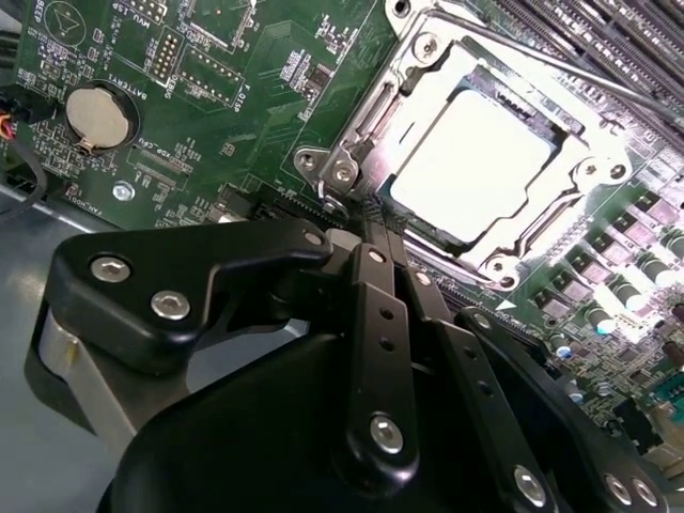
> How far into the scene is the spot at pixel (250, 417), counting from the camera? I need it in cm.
The z-distance from the camera to the spot at pixel (250, 417) is 6.5cm.
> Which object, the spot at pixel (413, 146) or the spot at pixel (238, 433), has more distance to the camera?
Between the spot at pixel (238, 433) and the spot at pixel (413, 146), the one that lies farther from the camera is the spot at pixel (413, 146).
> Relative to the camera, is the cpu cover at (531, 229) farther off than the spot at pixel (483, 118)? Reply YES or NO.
YES
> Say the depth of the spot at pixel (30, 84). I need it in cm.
In this image, the depth of the spot at pixel (30, 84) is roughly 13.8cm.
